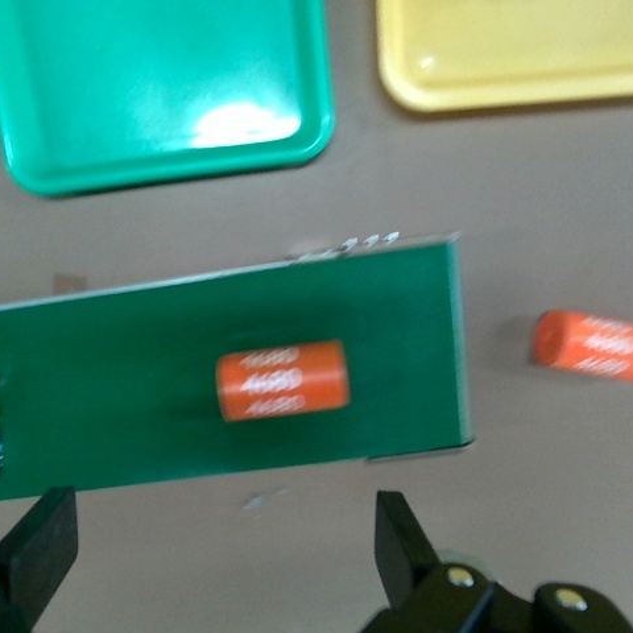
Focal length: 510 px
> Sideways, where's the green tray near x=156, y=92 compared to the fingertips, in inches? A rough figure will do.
3 inches to the left, roughly.
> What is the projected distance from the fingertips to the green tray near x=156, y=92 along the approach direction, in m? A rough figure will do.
Approx. 0.26 metres.
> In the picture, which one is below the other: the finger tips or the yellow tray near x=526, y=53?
In the picture, the finger tips are below the yellow tray near x=526, y=53.
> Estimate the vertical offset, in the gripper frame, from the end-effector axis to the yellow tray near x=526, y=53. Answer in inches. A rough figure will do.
It's 9 inches up in the gripper's frame.
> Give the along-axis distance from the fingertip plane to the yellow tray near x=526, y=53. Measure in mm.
246 millimetres ahead.
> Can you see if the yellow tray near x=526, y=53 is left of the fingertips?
No.
